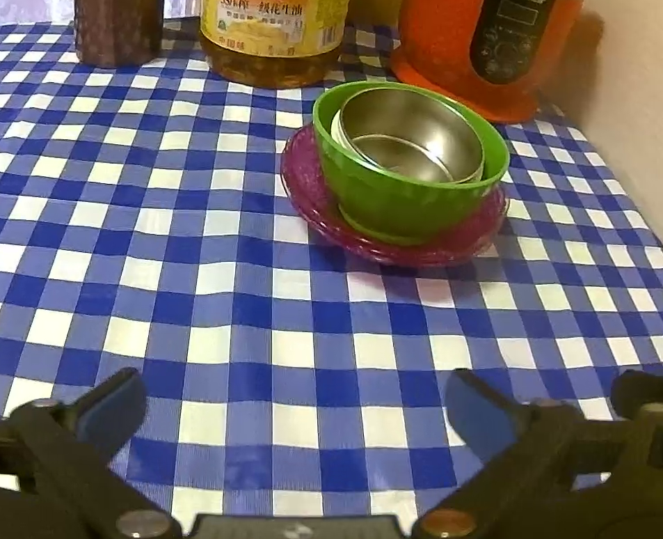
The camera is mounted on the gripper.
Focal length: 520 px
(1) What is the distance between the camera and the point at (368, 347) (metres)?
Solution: 0.347 metres
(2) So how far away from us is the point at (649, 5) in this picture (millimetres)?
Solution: 479 millimetres
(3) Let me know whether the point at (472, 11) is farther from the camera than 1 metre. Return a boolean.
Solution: false
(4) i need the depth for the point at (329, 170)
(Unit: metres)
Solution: 0.352 metres
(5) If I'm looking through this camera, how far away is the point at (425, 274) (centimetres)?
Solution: 40.4 centimetres
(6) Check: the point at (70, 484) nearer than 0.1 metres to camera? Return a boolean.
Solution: true
